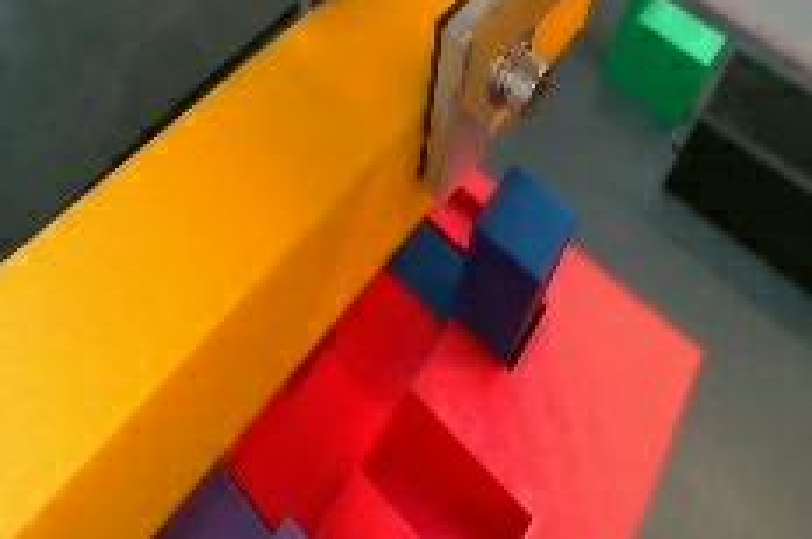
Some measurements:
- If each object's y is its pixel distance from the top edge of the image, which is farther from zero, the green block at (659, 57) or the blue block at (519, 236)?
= the blue block
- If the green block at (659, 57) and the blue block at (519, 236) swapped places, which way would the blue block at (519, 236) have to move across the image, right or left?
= right
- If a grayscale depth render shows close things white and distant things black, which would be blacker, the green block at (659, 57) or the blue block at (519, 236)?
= the green block
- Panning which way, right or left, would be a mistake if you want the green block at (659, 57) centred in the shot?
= left
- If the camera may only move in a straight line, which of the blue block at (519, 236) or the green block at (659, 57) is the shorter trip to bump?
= the blue block
